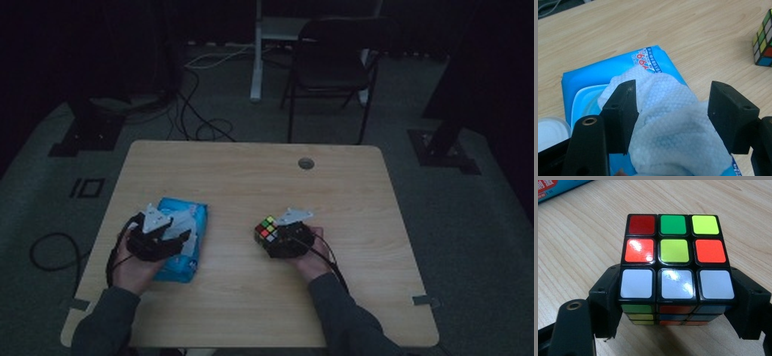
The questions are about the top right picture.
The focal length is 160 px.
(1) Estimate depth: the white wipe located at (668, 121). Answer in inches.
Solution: Its depth is about 4.8 in.
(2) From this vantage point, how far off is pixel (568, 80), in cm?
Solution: Pixel (568, 80) sits about 16.0 cm away.
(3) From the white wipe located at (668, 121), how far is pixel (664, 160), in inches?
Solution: Roughly 1.1 in in a straight line.
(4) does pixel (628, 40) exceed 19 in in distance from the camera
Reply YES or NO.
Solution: NO
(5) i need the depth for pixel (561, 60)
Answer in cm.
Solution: The camera is 27.8 cm from pixel (561, 60).
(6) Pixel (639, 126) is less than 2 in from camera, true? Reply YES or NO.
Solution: NO
